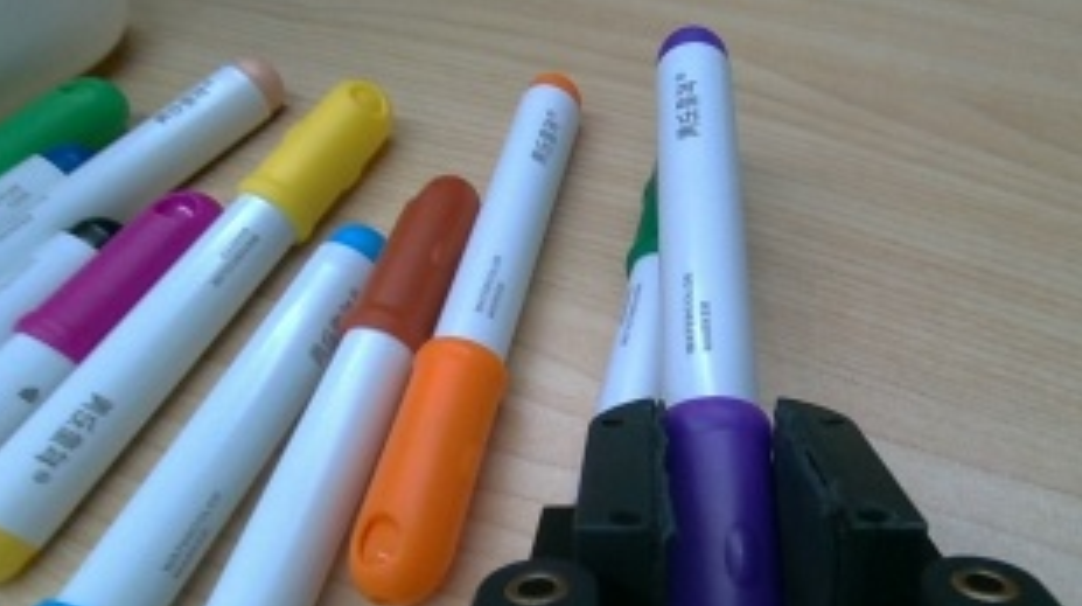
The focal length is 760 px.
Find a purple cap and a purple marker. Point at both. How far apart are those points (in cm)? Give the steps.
Purple cap: pixel (89, 303), depth ≈ 15.1 cm
Purple marker: pixel (1, 390), depth ≈ 14.2 cm
Offset across the image ≈ 2.0 cm
Depth offset = 15.1 − 14.2 = 0.9 cm
Total distance = √(offset across the image² + depth offset²) = √(2.0² + 0.9²) = 2.2 cm
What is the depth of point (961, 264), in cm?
16.4
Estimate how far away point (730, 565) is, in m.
0.084
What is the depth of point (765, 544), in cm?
8.7
